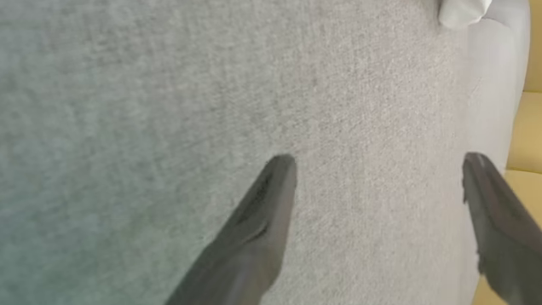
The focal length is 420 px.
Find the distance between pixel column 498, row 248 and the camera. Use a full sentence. Pixel column 498, row 248 has a depth from the camera of 7.5cm.
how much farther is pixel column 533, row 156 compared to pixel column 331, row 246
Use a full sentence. With pixel column 331, row 246 set to zero depth, pixel column 533, row 156 sits at 145.1cm.
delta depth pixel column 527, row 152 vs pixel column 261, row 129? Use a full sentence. The difference in camera distance, pixel column 527, row 152 minus pixel column 261, row 129, is 152.9cm.
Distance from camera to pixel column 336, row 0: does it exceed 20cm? No.
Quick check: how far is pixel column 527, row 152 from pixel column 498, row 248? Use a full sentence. Measured in 3D, the distance from pixel column 527, row 152 to pixel column 498, row 248 is 190.6cm.
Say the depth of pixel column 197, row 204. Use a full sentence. In camera coordinates, pixel column 197, row 204 has a depth of 10.8cm.
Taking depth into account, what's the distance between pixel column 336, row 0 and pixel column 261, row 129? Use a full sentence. Between pixel column 336, row 0 and pixel column 261, row 129, the distance is 5.2cm.
